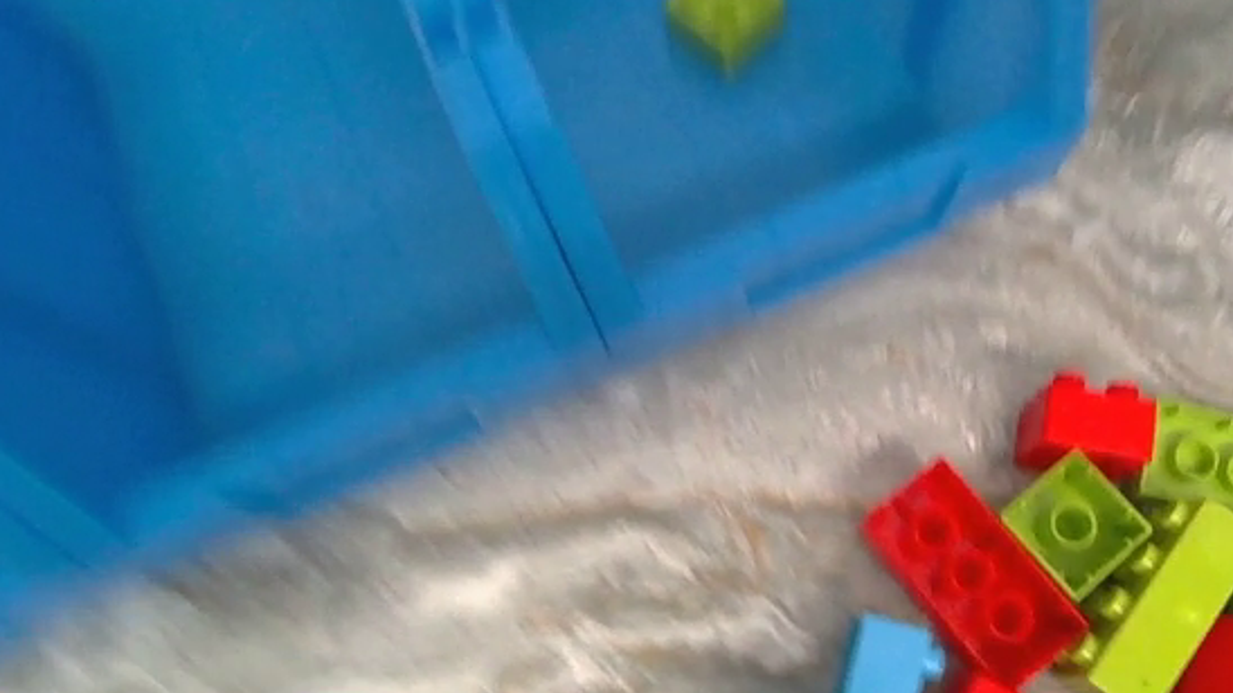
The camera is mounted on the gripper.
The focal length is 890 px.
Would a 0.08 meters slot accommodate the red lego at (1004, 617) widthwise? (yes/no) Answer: Yes
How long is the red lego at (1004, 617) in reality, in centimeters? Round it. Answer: 6 centimeters
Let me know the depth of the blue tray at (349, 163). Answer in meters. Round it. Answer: 0.32 meters
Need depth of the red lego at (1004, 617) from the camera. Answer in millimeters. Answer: 256 millimeters
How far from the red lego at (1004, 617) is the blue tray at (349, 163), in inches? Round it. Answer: 11 inches
